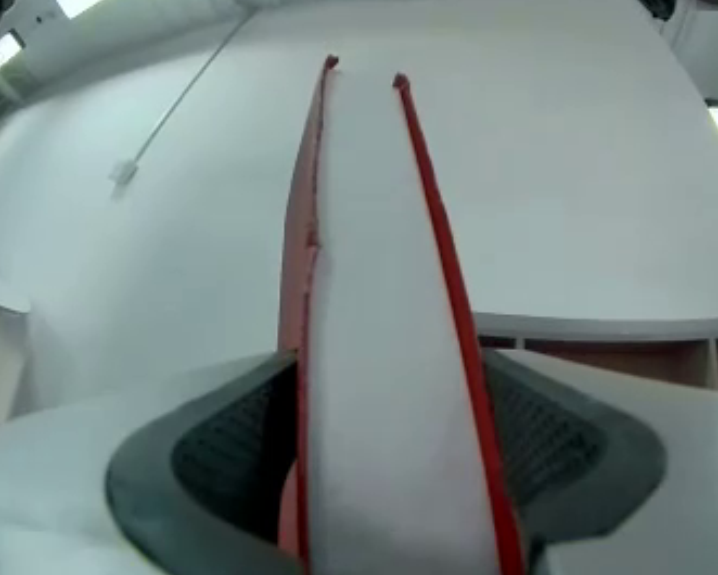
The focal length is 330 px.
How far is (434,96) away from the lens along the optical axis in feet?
2.726

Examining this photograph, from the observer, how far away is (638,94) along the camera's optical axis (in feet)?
2.063

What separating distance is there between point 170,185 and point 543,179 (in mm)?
1161

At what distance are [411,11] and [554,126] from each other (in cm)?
88.9

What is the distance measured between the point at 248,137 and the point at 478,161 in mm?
758

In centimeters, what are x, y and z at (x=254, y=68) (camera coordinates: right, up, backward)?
(-48.3, 92.0, -118.2)

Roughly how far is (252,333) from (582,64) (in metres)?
1.212

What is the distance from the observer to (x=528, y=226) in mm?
638

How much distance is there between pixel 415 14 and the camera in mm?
1025

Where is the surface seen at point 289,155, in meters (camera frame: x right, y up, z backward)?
(-0.214, 0.384, -0.912)

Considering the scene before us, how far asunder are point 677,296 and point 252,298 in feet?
2.981

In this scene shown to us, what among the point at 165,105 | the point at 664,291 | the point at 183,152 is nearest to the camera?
the point at 664,291

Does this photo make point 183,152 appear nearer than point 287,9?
Yes

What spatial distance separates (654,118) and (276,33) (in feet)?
5.358

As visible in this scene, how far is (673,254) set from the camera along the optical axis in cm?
51.4

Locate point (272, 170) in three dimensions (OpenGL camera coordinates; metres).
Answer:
(-0.263, 0.334, -0.911)

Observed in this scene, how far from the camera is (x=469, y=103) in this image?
787 millimetres

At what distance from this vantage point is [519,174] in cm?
67.8

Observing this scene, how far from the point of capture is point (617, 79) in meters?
0.664

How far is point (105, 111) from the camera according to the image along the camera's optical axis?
152.4 centimetres

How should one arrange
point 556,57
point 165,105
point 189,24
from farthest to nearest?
1. point 189,24
2. point 165,105
3. point 556,57

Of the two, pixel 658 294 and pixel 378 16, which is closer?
pixel 658 294
